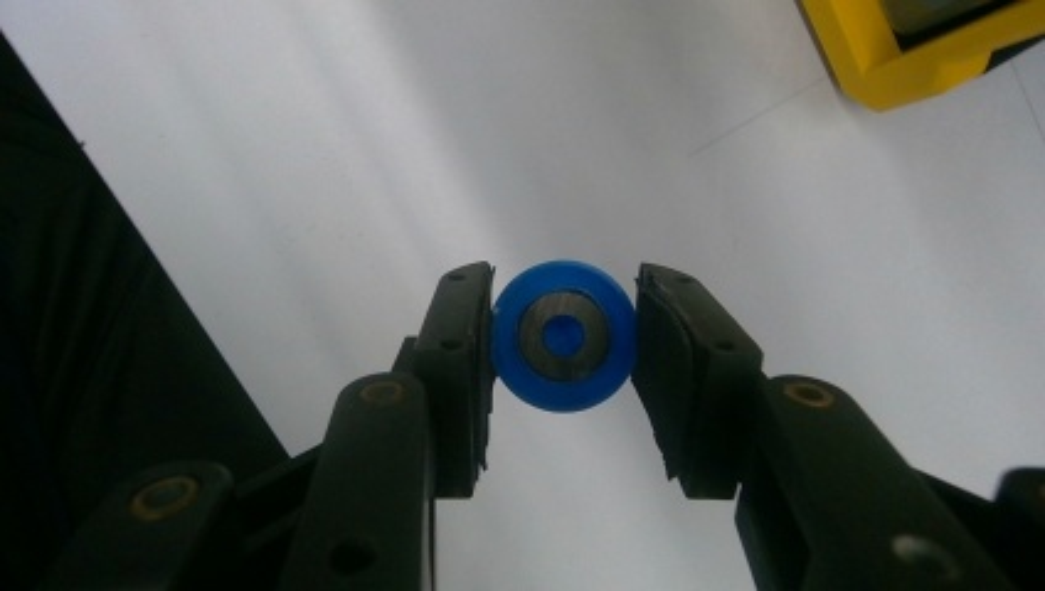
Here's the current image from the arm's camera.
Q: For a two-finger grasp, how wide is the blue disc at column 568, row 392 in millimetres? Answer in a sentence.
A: Side to side, the width of the blue disc at column 568, row 392 is about 24 mm.
